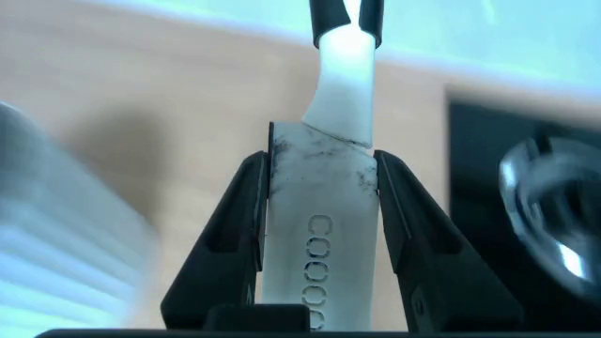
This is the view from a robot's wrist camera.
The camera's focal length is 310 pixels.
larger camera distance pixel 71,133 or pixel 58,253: pixel 71,133
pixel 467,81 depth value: 51.1 centimeters
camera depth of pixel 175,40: 55.7 centimeters
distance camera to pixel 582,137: 44.2 centimeters
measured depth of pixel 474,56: 48.0 centimeters
